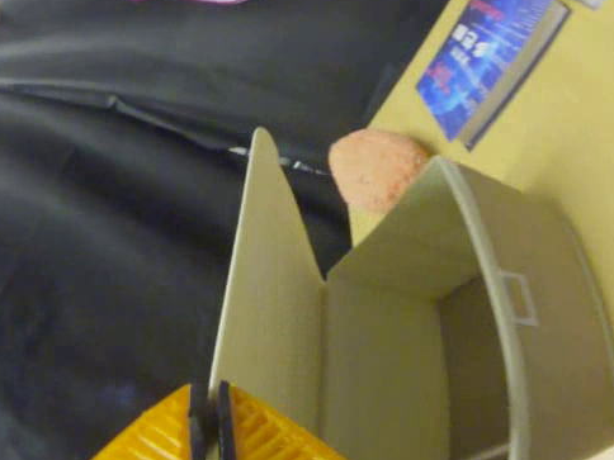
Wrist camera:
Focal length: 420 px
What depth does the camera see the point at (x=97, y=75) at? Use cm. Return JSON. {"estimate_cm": 80.9}
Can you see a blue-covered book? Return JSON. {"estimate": true}
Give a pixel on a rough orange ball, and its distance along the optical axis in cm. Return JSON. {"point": [378, 167], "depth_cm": 60.7}
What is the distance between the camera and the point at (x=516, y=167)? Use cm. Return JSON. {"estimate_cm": 44.6}
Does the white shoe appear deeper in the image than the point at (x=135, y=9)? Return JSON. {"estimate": null}
